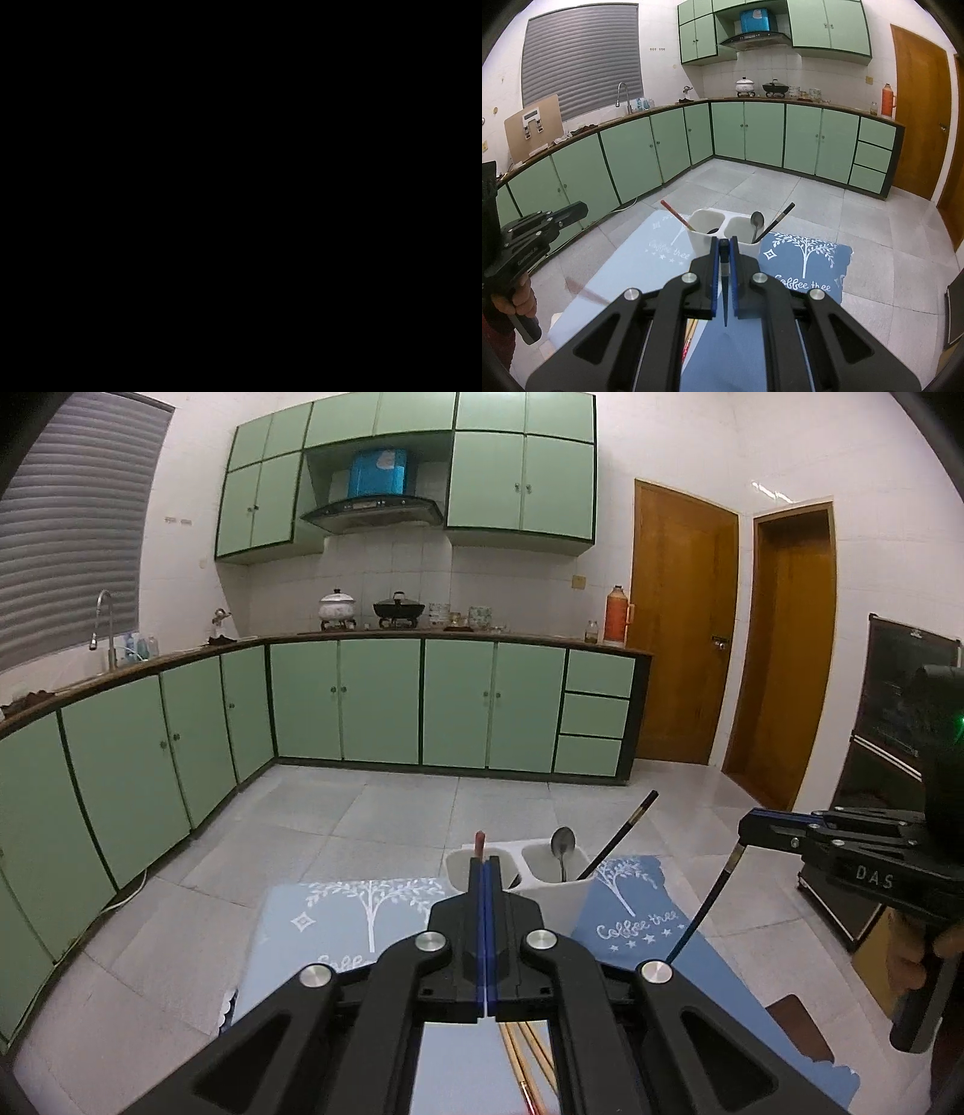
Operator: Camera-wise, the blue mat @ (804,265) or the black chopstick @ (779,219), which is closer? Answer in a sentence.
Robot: The black chopstick is the nearer one.
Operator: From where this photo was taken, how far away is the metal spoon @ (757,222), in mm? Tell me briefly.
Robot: Looks like 350 mm.
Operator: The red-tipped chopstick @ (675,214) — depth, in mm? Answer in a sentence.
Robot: It's 299 mm away.
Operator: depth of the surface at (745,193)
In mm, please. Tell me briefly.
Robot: 1653 mm, roughly.
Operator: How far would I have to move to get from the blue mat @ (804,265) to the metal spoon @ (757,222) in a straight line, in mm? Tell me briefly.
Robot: About 176 mm apart.
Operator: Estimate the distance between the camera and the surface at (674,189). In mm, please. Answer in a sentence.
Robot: Its depth is about 1800 mm.
